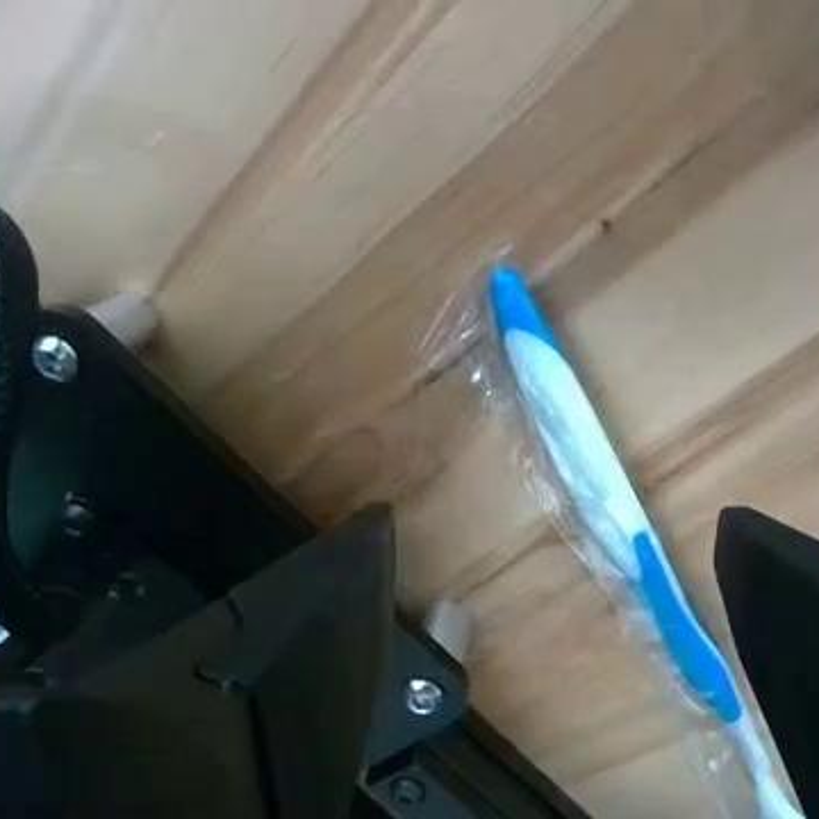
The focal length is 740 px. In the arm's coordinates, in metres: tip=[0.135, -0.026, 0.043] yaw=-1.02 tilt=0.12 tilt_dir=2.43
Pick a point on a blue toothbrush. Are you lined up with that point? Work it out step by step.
Blue toothbrush: at (553, 396)
Spot straight below the gripper: (562, 428)
Gap right in the image ≈ -0.002 m
Gap up in the image ≈ 0.007 m
Image right, in the arm's axes = (cos(yaw), sin(yaw)) = (cos(-1.02), sin(-1.02)) = (0.523, -0.852)
Image up, in the arm's axes = (-sin(yaw), cos(yaw)) = (0.852, 0.523)
Move = gap right * image right + gap up * image up = -0.002 * (0.523, -0.852) + 0.007 * (0.852, 0.523) = (0.005, 0.005) m
Goal = tip + move = (0.135, -0.026) + (0.005, 0.005) = (0.140, -0.021) m
Distance to move = sqrt(0.005^2 + 0.005^2) = 0.007 m
Lined up (within 0.02 m)? 0.007 < 0.02, so yes
